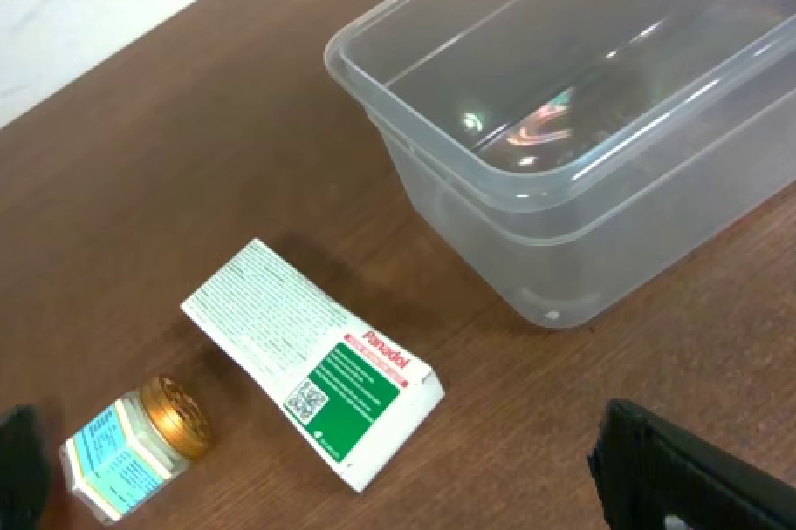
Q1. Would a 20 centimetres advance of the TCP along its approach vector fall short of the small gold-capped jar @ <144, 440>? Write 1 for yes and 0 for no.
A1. 0

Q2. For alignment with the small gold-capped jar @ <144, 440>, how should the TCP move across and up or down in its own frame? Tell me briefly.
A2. You'd move 0.072 metres left and 0.100 metres down.

